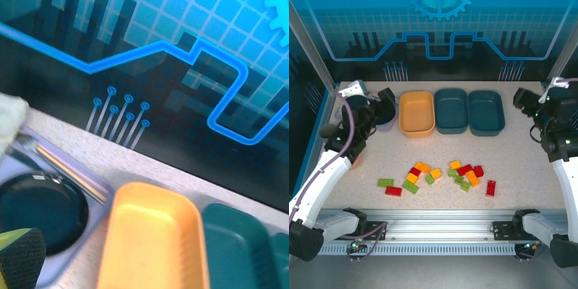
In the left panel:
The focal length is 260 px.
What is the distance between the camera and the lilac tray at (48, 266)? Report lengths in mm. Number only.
372
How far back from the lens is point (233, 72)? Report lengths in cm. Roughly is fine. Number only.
47
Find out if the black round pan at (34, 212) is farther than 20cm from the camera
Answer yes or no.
Yes.
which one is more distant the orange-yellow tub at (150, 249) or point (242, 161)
point (242, 161)
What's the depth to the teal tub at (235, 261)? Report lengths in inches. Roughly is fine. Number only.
20
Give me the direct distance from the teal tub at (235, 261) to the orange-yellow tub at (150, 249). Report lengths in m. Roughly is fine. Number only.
0.19
